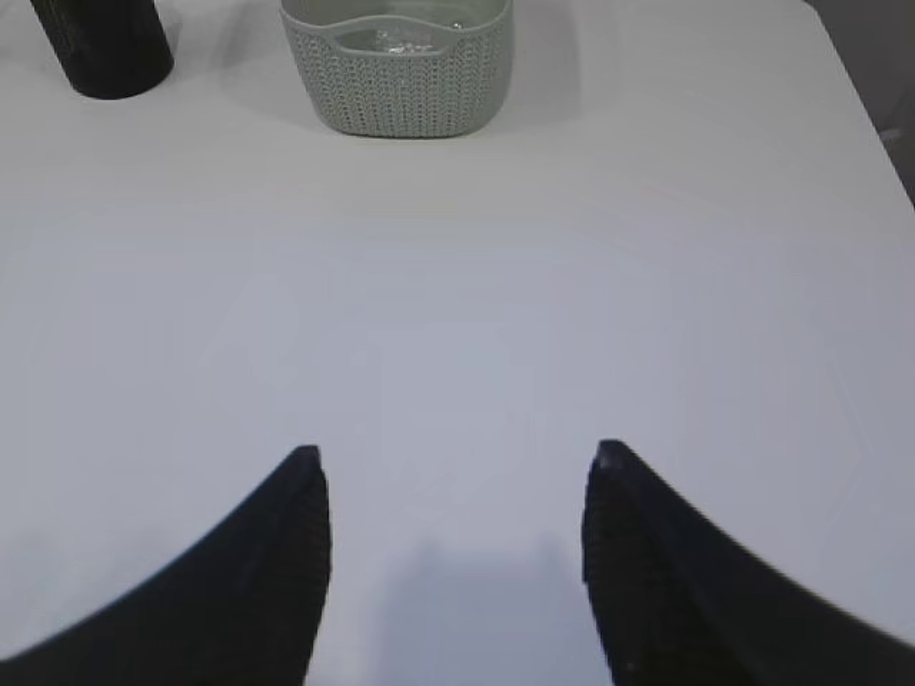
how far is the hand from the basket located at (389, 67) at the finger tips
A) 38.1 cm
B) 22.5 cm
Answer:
A) 38.1 cm
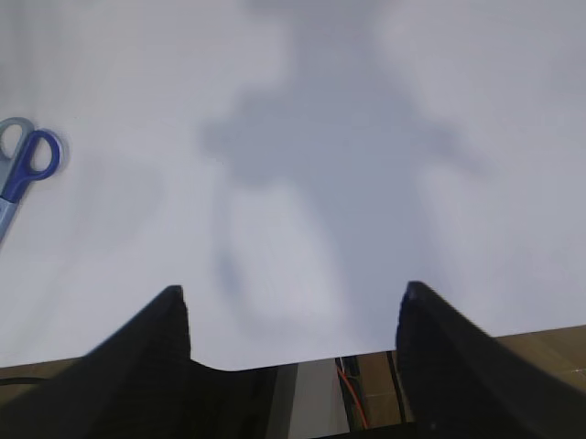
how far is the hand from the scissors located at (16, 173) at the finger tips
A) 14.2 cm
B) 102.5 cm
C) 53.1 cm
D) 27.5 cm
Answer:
D) 27.5 cm
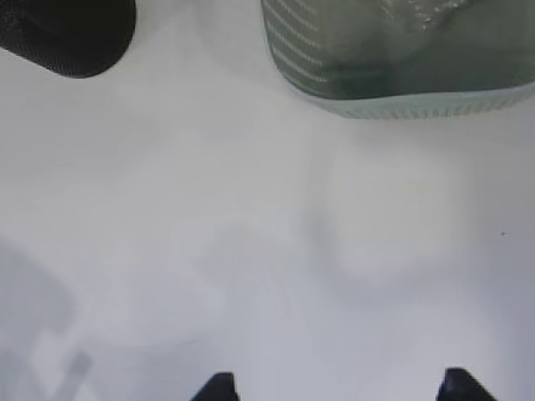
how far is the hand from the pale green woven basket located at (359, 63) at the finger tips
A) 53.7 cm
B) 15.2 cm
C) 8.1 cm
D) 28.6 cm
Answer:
D) 28.6 cm
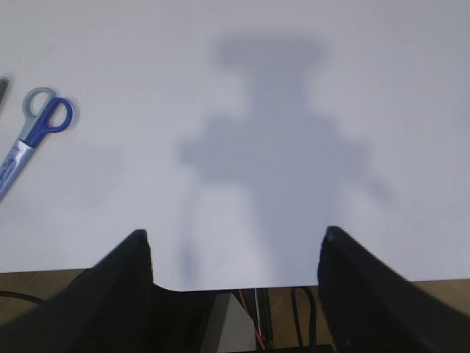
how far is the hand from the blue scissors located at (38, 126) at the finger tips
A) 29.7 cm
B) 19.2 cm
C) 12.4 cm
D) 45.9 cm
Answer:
A) 29.7 cm
